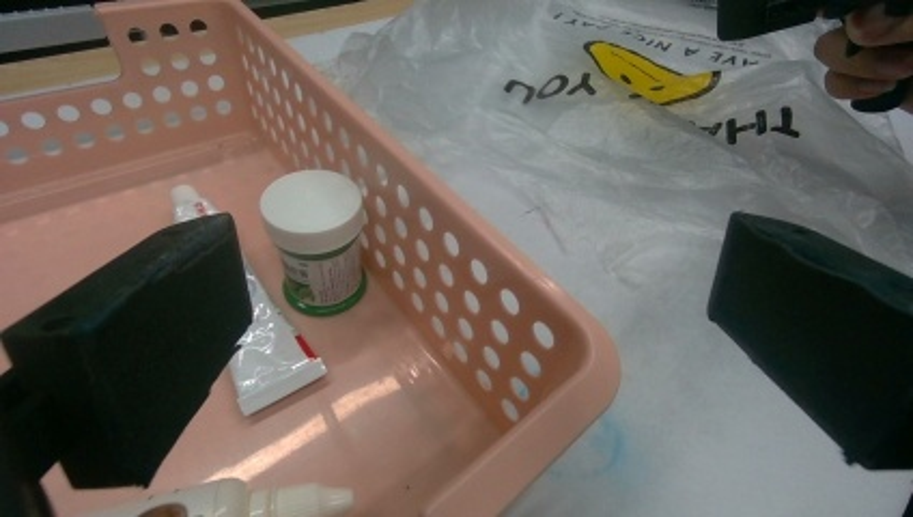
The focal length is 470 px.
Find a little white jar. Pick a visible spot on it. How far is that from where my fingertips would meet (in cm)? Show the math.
Where the fingertips would meet: at (477, 238), depth ≈ 10.8 cm
Little white jar: at (313, 212), depth ≈ 18.5 cm
Forward = object depth - fingertip depth = 18.5 - 10.8 = 7.7 cm
Right of the fingertips ≈ -6.2 cm
Down from the fingertips ≈ -1.4 cm
Straight-line distance = √(forward² + right² + down²) = √(7.7² + (-6.2)² + (-1.4)²) = 10.0 cm
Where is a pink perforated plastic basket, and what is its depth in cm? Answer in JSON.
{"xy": [470, 382], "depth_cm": 18.8}
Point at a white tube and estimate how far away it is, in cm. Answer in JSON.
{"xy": [276, 365], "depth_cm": 18.9}
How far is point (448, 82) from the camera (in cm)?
36.3
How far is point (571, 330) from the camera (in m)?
0.129
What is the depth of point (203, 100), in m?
0.279
